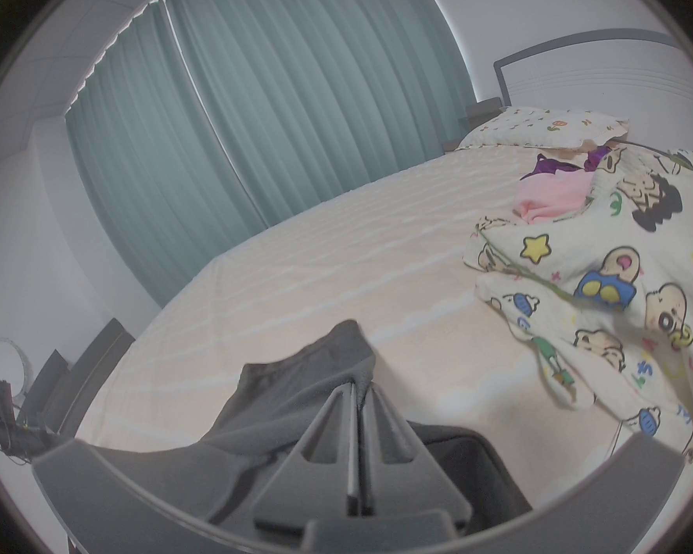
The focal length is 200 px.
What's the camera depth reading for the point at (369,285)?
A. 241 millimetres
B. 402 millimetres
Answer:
A
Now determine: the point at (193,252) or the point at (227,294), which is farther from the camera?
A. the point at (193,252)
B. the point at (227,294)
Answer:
A
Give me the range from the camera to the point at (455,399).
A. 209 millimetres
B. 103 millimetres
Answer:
B
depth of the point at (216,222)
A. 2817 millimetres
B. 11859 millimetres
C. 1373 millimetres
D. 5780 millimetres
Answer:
C
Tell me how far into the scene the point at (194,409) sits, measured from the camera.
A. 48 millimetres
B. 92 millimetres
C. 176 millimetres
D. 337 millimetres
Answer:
C
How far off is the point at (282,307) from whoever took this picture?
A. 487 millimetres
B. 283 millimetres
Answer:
B
